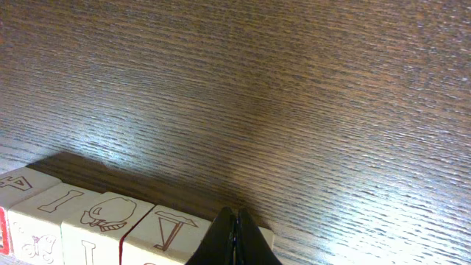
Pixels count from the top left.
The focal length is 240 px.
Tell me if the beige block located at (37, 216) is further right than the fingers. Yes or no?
no
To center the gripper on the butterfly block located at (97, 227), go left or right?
Pretty sure it's left.
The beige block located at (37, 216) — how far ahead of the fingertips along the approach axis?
Around 0.012 m to go.
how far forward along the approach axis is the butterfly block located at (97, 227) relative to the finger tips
About 0.006 m, forward only.
